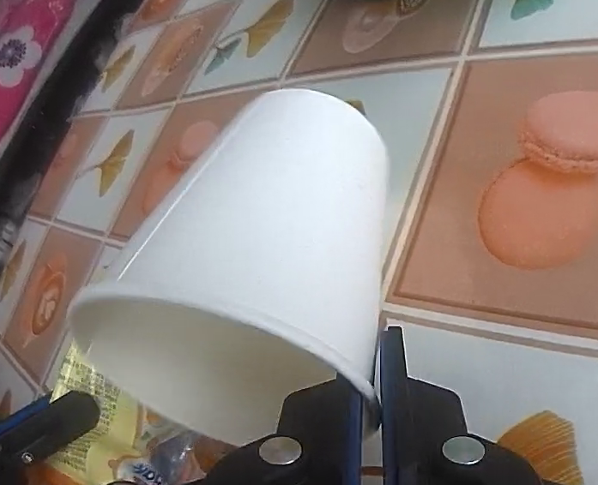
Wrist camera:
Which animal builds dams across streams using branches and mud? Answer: The beaver
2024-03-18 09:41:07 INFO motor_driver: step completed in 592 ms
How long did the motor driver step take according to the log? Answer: The step took 592 ms.
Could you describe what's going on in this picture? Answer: A plain white cup is tilted with its open end facing down toward the camera, and its rim is at the black jaws of a gripper. Beneath it is a surface decorated with squares of macarons, leaves and coffee cups. A yellow printed wrapper is partly visible near the bottom left.
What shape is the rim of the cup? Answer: Round
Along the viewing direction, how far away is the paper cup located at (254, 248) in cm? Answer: Somewhere near 11.3 cm.
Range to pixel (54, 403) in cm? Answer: It's 20.2 cm away.
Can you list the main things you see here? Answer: I can see a white cup, black gripper jaws, a yellow printed wrapper, and a patterned surface with squares showing macarons and leaves.
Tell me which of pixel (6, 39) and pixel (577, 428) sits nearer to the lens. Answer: That would be pixel (577, 428).
